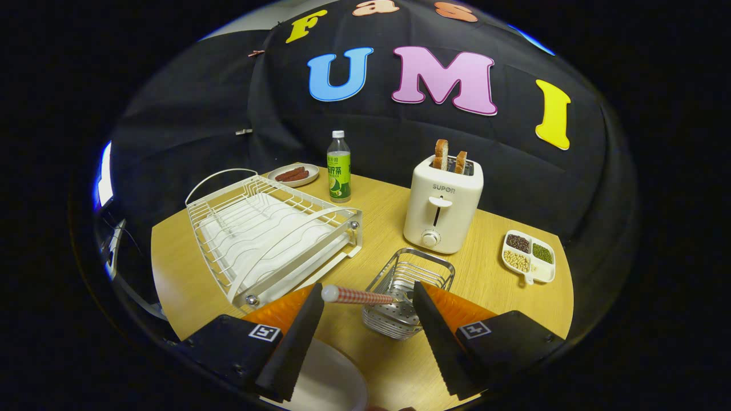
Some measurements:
Q1. From where this photo was taken, how far away is the green-labelled bottle at (338, 166) in millimetres?
A1. 436 millimeters.

Q2. How far off is the toaster at (443, 205) from whoever took this picture in millimetres?
A2. 257 millimeters.

Q3. How far is the dish rack at (268, 231) from where the picture was taken in millimetres?
A3. 355 millimeters.

